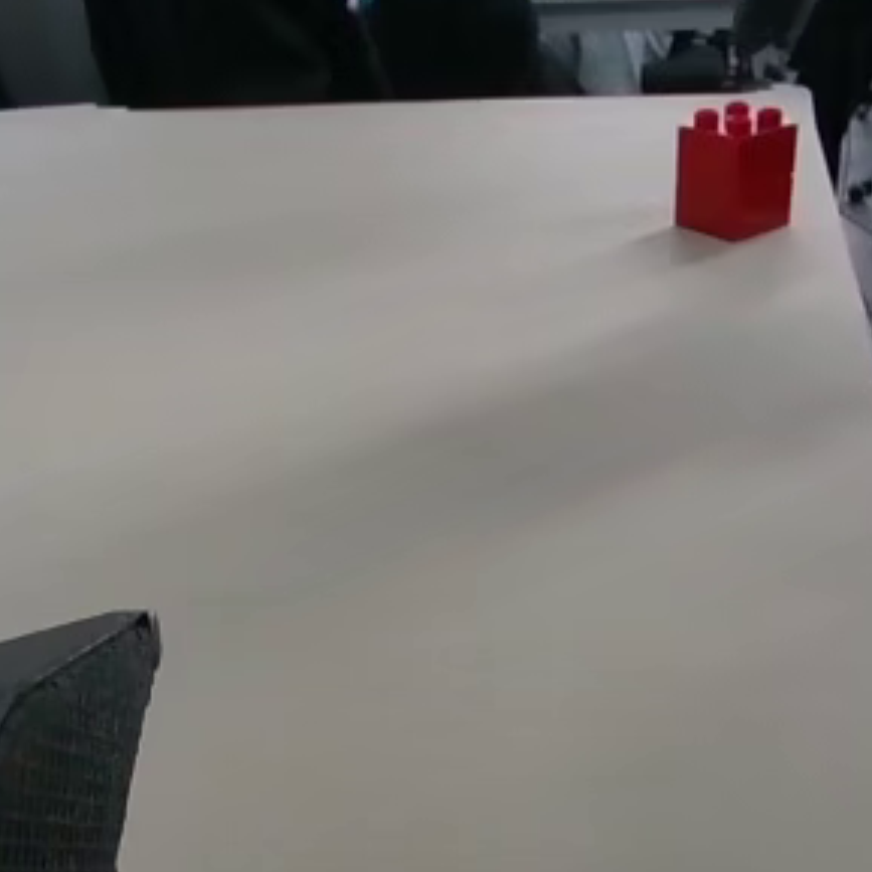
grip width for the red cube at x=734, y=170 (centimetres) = 4.3
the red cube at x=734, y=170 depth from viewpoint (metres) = 0.429
